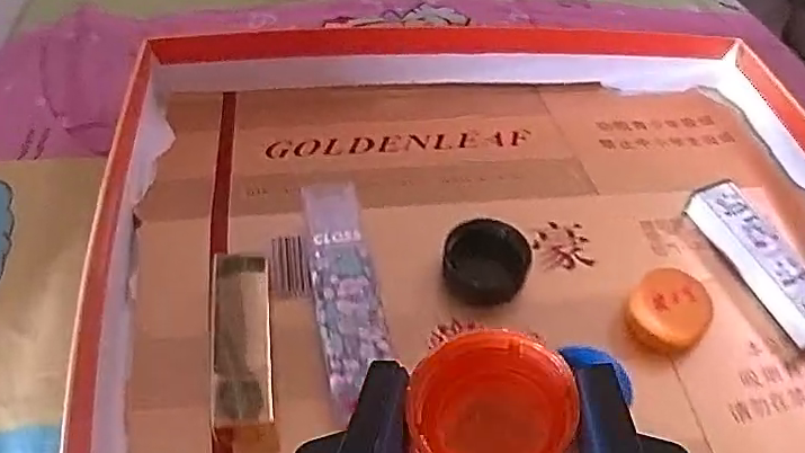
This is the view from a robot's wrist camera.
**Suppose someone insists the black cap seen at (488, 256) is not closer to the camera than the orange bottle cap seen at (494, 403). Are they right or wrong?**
Right.

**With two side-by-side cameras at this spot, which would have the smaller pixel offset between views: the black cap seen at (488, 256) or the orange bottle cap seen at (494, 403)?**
The black cap.

